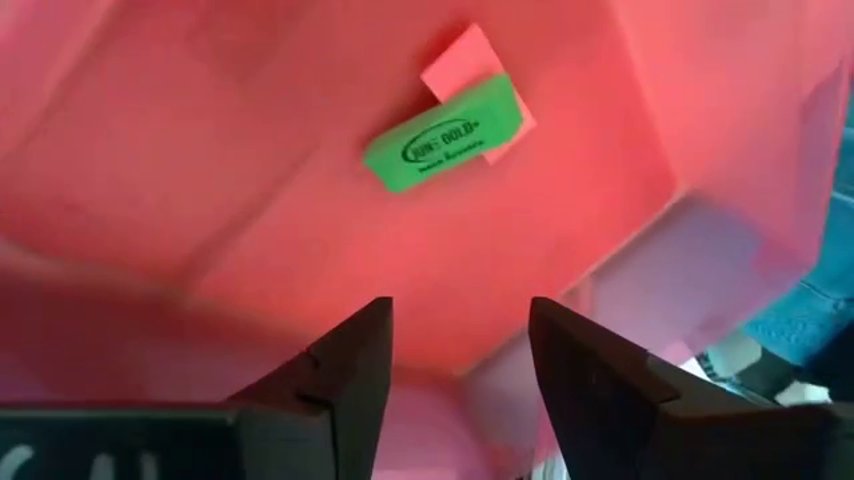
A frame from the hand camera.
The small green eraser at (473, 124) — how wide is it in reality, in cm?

Close to 1.9 cm.

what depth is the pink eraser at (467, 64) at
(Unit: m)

It's about 0.124 m away.

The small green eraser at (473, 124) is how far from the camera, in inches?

Maybe 5.1 in.

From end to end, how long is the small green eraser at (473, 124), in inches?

1.9 in.

